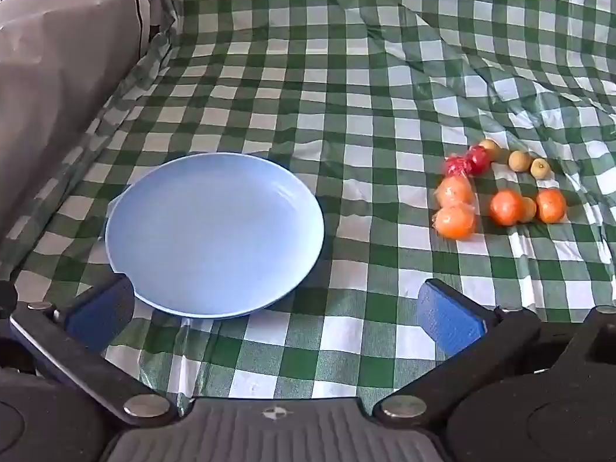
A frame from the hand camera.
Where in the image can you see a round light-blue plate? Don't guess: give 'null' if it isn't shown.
column 215, row 236

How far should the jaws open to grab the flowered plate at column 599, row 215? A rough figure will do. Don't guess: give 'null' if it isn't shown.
null

